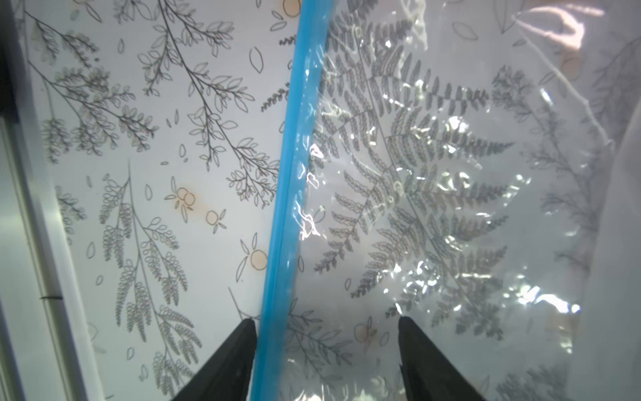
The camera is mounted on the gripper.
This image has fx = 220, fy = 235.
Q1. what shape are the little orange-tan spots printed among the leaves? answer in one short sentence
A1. they're small and round.

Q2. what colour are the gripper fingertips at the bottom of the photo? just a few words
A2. black or very dark

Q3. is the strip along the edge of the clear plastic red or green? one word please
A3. blue

Q4. Let me know the depth of the blue zipper located at (x=287, y=194).
A4. Around 10.5 centimetres.

